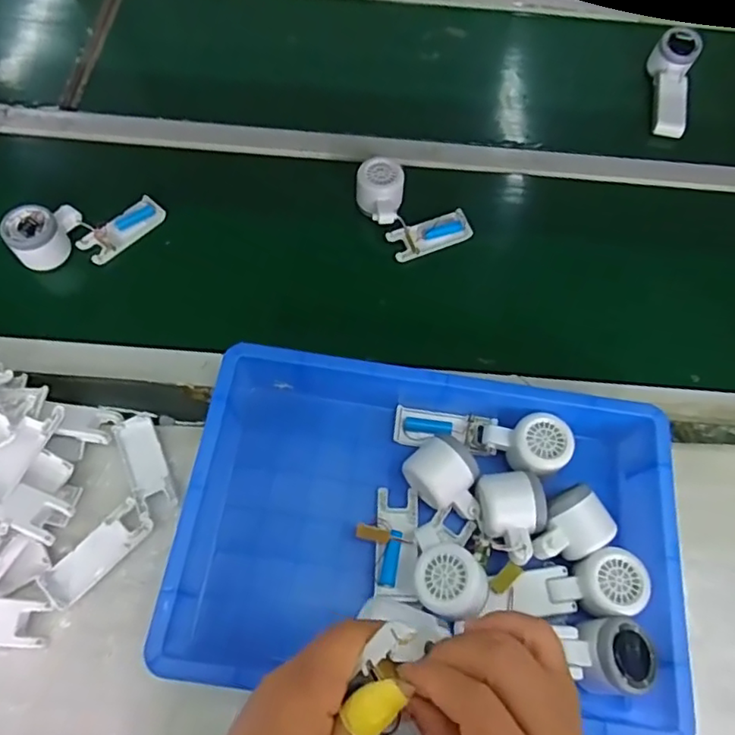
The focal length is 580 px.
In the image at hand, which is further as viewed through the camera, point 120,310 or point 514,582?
point 120,310

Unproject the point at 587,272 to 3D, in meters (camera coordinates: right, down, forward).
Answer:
(0.295, -0.127, 0.769)

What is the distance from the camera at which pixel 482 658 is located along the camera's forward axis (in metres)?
0.270

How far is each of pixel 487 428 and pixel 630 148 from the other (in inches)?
19.89

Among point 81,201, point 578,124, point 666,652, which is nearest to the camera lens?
point 666,652

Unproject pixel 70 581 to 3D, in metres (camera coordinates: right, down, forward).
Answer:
(-0.272, 0.196, 0.533)

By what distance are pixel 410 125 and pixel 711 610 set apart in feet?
2.427

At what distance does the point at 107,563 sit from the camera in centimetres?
54.2

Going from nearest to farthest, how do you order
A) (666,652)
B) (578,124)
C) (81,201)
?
(666,652), (81,201), (578,124)

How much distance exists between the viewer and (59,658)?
0.517 meters

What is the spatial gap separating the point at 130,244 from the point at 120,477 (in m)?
0.295

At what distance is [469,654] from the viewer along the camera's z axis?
0.273 meters

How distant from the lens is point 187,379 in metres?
0.636

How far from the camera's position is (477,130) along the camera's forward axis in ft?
2.874

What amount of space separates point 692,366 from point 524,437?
0.849 feet

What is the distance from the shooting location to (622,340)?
73.4 centimetres

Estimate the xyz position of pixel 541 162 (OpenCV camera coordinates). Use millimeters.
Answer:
(240, -282, 792)

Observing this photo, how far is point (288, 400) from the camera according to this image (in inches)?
23.90

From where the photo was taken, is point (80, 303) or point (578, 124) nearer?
point (80, 303)

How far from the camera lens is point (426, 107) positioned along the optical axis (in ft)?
2.889

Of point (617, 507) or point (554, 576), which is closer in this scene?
point (554, 576)

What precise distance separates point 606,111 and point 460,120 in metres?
0.214

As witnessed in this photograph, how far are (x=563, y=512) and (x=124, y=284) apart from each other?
0.568 meters
